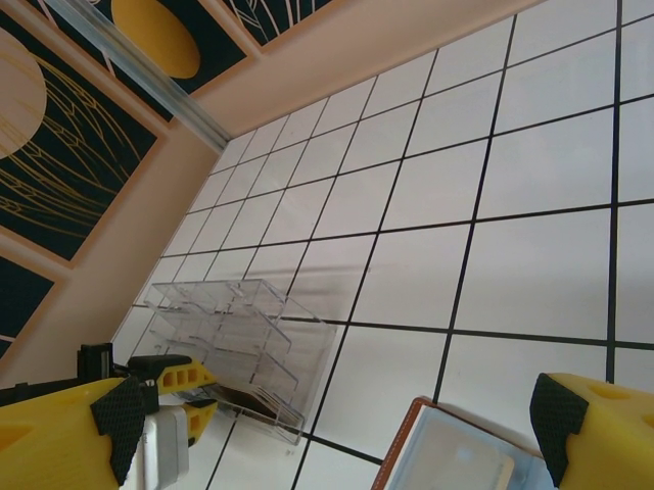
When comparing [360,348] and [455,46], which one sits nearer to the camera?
[360,348]

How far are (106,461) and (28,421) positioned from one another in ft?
0.06

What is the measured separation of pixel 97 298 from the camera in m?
0.73

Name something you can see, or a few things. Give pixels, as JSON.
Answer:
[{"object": "clear box", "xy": [241, 332]}]

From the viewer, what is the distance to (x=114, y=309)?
2.443ft

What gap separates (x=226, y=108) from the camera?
856mm

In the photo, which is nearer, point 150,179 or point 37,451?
point 37,451

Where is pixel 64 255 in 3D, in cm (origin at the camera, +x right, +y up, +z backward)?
(-46.2, -1.1, -70.6)

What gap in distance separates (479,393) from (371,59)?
53.1 cm

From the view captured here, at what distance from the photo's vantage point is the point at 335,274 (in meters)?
0.41

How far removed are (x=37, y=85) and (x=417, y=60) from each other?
0.65m

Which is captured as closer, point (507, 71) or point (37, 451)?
point (37, 451)

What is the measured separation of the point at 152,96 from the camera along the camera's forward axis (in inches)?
33.02

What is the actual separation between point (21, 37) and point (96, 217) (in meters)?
0.33

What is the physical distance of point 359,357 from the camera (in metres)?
0.34

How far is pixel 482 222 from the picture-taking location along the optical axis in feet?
1.10

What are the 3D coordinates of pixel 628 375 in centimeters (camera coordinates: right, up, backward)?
(16.4, -6.8, -21.7)

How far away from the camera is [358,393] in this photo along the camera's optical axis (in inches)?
12.54
